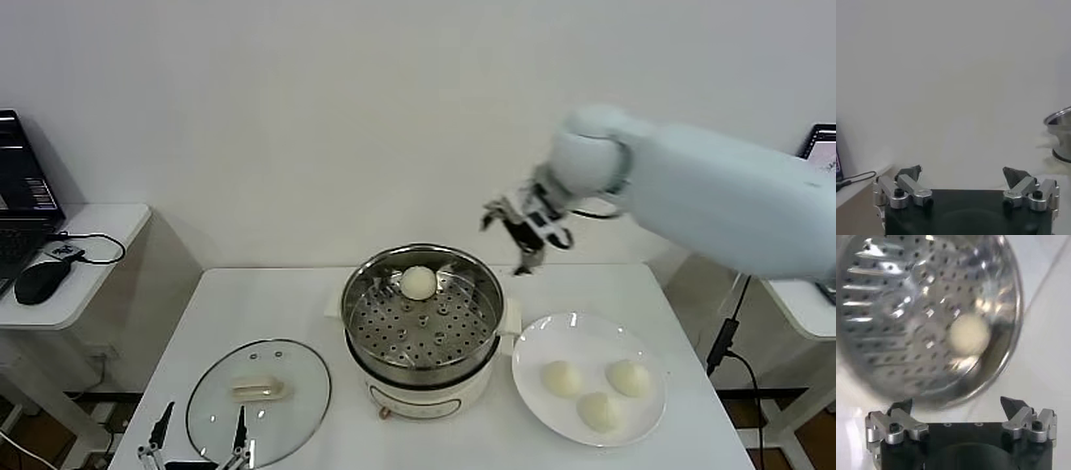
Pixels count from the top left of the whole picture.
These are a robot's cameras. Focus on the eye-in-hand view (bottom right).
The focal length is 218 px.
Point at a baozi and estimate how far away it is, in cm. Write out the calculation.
Position in the image: (969, 334)
Edges: (969, 313), (969, 355)
Span in pixels = 355 - 313 = 42 px
True span ≈ 7.1 cm
Distance = focal length × true span / span in pixels = 218 × 7.1 / 42 = 36.9 cm
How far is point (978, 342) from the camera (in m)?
0.357
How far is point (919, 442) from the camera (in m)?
0.146
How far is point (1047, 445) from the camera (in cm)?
14.5
